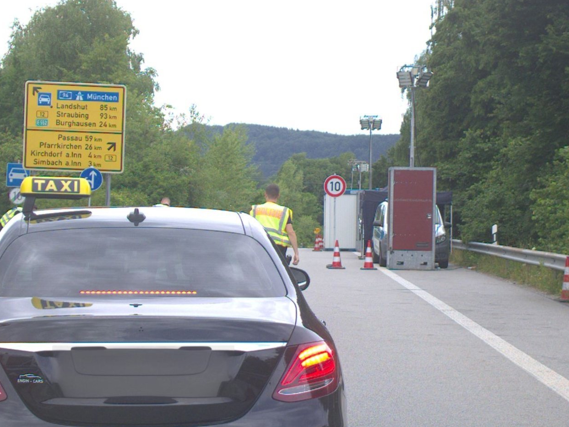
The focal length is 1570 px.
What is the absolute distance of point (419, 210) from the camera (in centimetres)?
4147

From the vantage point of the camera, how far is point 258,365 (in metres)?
6.12

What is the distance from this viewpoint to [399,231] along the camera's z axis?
44.0 m

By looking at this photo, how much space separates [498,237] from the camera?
151 ft

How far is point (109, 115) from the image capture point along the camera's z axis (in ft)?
170

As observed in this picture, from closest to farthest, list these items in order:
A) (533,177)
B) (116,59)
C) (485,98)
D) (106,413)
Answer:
(106,413) < (533,177) < (485,98) < (116,59)

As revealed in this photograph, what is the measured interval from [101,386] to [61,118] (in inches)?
1813

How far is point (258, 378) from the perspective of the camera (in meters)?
6.12

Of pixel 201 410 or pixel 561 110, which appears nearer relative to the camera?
pixel 201 410

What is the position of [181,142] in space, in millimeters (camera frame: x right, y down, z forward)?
(-4151, -2861, 63315)

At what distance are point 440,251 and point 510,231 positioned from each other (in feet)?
6.37

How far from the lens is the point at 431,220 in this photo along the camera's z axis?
41.4 m

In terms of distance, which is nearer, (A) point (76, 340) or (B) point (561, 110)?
(A) point (76, 340)

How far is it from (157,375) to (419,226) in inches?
1397

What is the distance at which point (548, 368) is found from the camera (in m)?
15.1

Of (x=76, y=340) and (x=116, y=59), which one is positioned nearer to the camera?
(x=76, y=340)

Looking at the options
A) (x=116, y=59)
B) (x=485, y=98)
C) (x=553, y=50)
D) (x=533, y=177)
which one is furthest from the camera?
(x=116, y=59)

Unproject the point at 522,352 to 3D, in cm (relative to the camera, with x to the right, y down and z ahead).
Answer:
(252, 146, 1668)

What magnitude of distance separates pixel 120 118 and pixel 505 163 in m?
14.6

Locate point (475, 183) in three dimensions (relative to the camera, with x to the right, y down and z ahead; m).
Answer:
(7.11, -1.11, 58.42)

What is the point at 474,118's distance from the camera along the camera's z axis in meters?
61.0

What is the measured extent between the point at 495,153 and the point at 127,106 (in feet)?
46.4

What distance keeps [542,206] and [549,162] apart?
2212 mm
